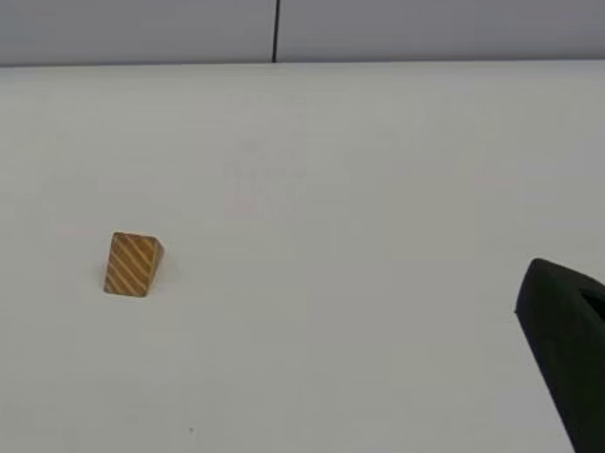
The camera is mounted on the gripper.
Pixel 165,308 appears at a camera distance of 17.8in.
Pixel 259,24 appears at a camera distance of 28.9in.
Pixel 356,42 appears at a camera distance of 29.9in.
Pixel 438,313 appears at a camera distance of 18.5in.
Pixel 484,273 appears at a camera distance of 19.9in.
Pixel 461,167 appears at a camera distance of 24.1in.
